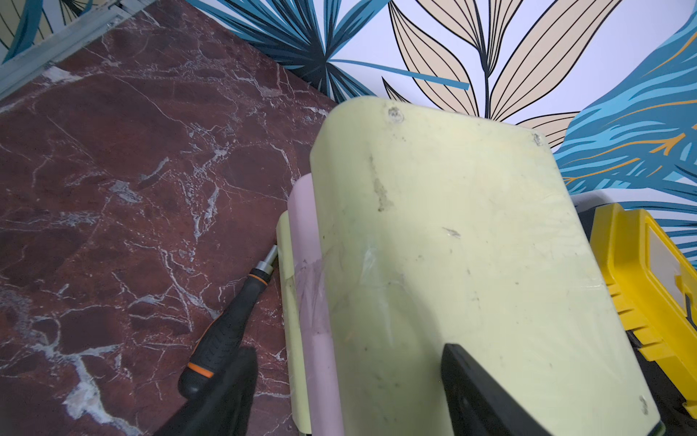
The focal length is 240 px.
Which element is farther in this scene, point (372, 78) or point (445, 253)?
point (372, 78)

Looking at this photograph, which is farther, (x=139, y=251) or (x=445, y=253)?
(x=139, y=251)

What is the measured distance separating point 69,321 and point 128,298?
42mm

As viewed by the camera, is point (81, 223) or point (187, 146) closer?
point (81, 223)

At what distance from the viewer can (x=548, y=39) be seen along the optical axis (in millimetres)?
298

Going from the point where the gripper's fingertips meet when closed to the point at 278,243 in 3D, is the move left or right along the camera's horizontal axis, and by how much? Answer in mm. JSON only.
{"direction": "left", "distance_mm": 80}

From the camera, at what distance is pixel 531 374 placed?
0.114 metres

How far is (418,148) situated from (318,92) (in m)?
0.359

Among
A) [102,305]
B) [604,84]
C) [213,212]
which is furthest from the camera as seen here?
[604,84]

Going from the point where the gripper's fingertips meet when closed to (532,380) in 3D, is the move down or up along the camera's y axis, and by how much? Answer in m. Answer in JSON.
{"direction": "down", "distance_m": 0.021}

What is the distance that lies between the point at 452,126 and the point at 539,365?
0.412 feet

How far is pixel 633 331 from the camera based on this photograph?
333 millimetres

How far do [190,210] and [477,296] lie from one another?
1.001ft

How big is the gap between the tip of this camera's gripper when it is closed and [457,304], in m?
0.053

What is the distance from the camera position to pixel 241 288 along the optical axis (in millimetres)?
283

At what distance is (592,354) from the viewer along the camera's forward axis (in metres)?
0.136

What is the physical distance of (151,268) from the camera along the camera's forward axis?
25.6 cm

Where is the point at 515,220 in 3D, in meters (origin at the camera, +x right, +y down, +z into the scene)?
(0.098, 0.002, 0.143)

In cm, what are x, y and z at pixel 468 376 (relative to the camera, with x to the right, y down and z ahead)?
(3.7, 4.6, 7.5)

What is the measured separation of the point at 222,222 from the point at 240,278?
68 mm

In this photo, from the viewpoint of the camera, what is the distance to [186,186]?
29.5 cm

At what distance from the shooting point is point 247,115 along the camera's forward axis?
1.183ft

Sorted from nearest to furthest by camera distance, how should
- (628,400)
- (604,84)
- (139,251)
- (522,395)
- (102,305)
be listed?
(522,395)
(628,400)
(102,305)
(139,251)
(604,84)

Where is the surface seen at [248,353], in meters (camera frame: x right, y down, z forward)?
(-0.036, 0.046, 0.089)

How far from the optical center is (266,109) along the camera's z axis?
377mm

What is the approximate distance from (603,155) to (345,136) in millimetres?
497

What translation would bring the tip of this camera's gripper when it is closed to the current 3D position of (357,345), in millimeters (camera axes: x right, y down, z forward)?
(4, -2, 3)
